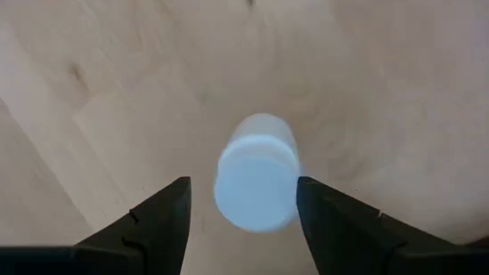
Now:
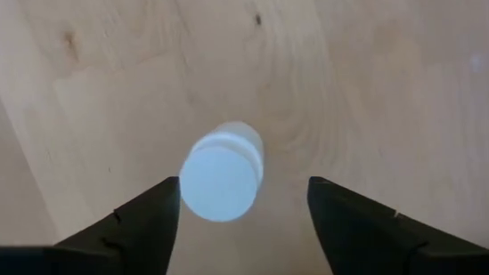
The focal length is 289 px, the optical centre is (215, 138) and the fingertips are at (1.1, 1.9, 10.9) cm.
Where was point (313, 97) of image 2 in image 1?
[329, 67]
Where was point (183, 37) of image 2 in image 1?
[180, 39]
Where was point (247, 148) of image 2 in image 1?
[275, 144]
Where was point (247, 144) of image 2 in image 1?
[274, 141]
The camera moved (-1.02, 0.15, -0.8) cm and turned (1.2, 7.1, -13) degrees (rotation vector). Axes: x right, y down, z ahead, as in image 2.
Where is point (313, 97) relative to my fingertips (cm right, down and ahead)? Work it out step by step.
In image 1: (329, 67)
Lens distortion: small
Corrected for the turn = (329, 67) rotated by (-1.2, -7.1, 13) degrees = (301, 98)
Parallax in x = 301 − 313 = -12 px
Pixels from centre = 301 − 215 = 86 px
Depth = (focal length × move right − pixels from centre × move ahead) ÷ parallax = (289 × (-1.02) − 86 × (-0.8)) ÷ (-12) = (-294.78 − (-68.8)) ÷ (-12) = -225.98 ÷ (-12) = 18.8 cm
Right of the camera = (x − centre x) × depth ÷ focal length = (313 − 215) × 18.8 ÷ 289 = 6.4 cm
Down from the camera = (y − centre y) × depth ÷ focal length = (97 − 138) × 18.8 ÷ 289 = -2.7 cm
Offset = (right, down, depth) − fingertips = (6.4, -2.7, 18.8) − (1.1, 1.9, 10.9) = (5.3, -4.6, 7.9) cm
Is that point where the fingertips would close? no
